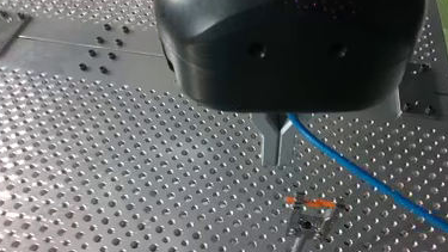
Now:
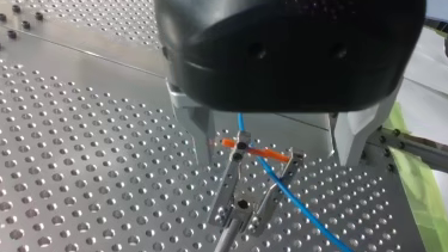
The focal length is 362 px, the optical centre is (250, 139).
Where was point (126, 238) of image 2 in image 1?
[232, 222]
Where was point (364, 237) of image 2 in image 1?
[430, 196]
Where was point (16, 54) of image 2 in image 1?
[120, 74]
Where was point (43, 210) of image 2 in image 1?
[173, 209]
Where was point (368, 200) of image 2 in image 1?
[435, 158]
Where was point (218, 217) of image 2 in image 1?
[293, 234]
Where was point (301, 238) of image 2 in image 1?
[370, 205]
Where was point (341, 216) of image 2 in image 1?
[407, 180]
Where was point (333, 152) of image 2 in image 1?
[401, 112]
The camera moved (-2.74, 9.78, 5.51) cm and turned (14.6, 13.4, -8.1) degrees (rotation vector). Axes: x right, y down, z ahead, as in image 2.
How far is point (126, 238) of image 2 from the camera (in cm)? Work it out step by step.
Same point in image 1: (232, 222)
Lens distortion: small
With the camera's turn undone = (232, 222) rotated by (-14.6, -13.4, 8.1) degrees = (117, 324)
Shift in y = 324 − 238 = 86 px
Pixels from centre = 324 − 139 = 185 px
Depth = (focal length × move down − pixels from centre × move ahead) / shift = (362 × 9.78 − 185 × 5.51) / 86 = (3540.36 − 1019.35) / 86 = 2521.01 / 86 = 29.3 cm
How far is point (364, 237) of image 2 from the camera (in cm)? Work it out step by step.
Same point in image 1: (430, 196)
Lens distortion: small
With the camera's turn undone = (430, 196) rotated by (-14.6, -13.4, 8.1) degrees = (328, 307)
Shift in y = 307 − 237 = 70 px
Pixels from centre = 307 − 139 = 168 px
Depth = (focal length × move down − pixels from centre × move ahead) / shift = (362 × 9.78 − 168 × 5.51) / 70 = (3540.36 − 925.68) / 70 = 2614.68 / 70 = 37.4 cm
